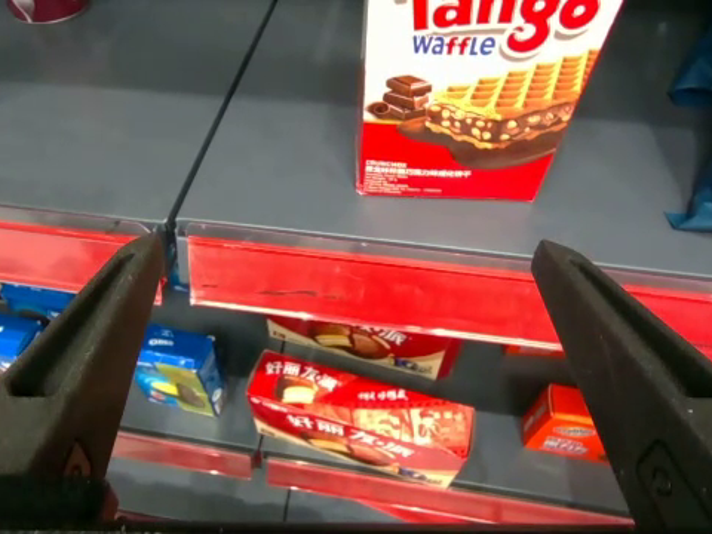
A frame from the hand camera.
Query: depth from camera for pixel [466, 330]
Result: Approx. 26.2 cm
Query: depth from camera for pixel [432, 454]
Result: Approx. 50.1 cm
Query: depth from camera for pixel [337, 184]
Result: Approx. 28.0 cm
Query: depth from camera for pixel [393, 239]
Result: Approx. 25.6 cm
Query: depth from camera for the red-and-white cardboard wafer box at pixel [475, 89]
Result: Approx. 22.3 cm
Query: depth from camera for pixel [598, 319]
Result: Approx. 9.6 cm
Query: Tell me the distance between the camera and pixel [14, 55].
Result: Approx. 36.5 cm
Query: Distance, the red-and-white cardboard wafer box at pixel [475, 89] to pixel [14, 55]?
Result: Approx. 36.9 cm
